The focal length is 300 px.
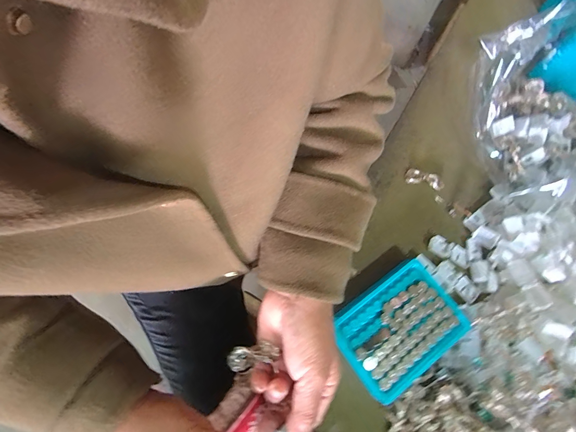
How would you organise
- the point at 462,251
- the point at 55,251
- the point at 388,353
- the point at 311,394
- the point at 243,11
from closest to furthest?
the point at 243,11, the point at 55,251, the point at 311,394, the point at 388,353, the point at 462,251

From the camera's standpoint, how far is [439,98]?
1.454 ft

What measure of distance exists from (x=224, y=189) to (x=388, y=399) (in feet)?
0.883

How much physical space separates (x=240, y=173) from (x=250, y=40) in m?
0.087

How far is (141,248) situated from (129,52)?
0.425ft

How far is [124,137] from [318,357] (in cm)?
19.8

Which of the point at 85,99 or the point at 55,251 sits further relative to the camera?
the point at 55,251

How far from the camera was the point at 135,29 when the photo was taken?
0.394 feet

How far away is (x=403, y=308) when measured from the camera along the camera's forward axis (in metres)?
0.331

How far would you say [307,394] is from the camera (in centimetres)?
22.5

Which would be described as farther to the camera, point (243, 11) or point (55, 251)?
point (55, 251)

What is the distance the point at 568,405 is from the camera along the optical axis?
29.4cm

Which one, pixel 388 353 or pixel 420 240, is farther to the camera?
pixel 420 240

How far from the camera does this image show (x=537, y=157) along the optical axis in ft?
1.250

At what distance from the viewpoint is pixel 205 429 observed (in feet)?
0.733

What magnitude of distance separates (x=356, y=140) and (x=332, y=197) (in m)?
0.056

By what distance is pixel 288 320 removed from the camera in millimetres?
238

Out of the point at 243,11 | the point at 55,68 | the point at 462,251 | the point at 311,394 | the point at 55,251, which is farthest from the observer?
the point at 462,251

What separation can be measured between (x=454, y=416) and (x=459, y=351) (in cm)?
6.5

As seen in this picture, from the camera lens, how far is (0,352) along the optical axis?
0.234 meters

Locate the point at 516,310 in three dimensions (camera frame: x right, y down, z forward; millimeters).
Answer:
(249, 103, 325)

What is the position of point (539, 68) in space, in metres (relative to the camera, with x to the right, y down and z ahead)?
(0.391, -0.229, 0.465)

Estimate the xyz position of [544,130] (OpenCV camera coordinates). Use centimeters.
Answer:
(32.7, -10.9, 38.2)
